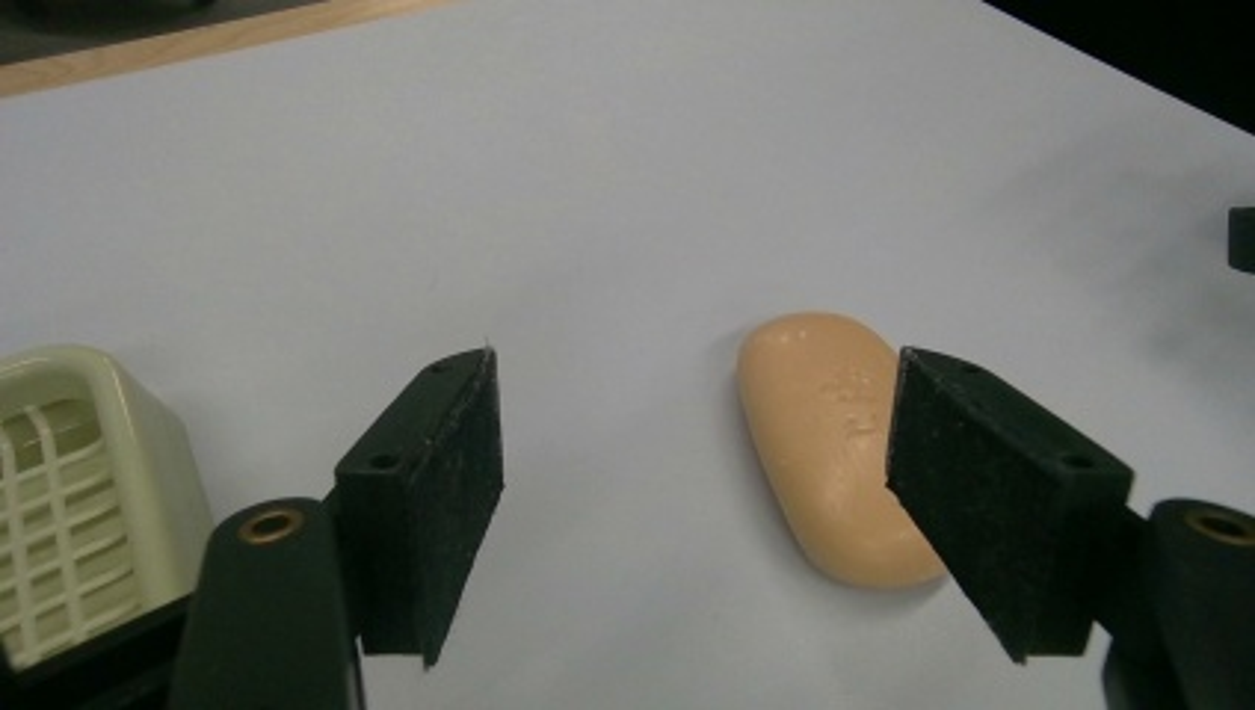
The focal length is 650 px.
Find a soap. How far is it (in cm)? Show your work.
Location: (818, 362)
Edges: (804, 314), (864, 583)
Span in the image = √((864 - 804)² + (583 - 314)²) = 276 px
Actual span ≈ 8.6 cm
Depth = focal length × actual span / span in the image = 650 × 8.6 / 276 = 20.3 cm
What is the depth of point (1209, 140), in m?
0.340
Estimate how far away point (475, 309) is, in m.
0.232
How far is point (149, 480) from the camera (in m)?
0.153
